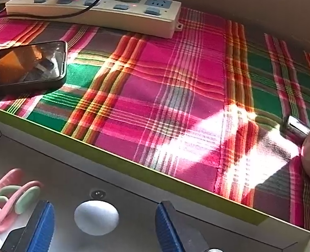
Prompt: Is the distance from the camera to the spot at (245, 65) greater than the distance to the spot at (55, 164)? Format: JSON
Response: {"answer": true}

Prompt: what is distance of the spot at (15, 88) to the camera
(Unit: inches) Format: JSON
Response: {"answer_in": 8.2}

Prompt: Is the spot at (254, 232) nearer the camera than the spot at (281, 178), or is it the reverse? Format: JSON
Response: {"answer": "spot at (254, 232)"}

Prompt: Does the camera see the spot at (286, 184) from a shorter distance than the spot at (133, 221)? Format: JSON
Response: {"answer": false}

